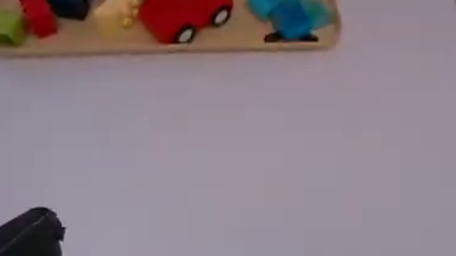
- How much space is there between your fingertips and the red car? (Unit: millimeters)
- roughly 419 millimetres
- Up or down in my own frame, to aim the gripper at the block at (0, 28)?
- You'd move down.
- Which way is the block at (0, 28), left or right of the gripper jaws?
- I'd say left.
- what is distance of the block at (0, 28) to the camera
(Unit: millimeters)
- The block at (0, 28) sits about 447 millimetres away.
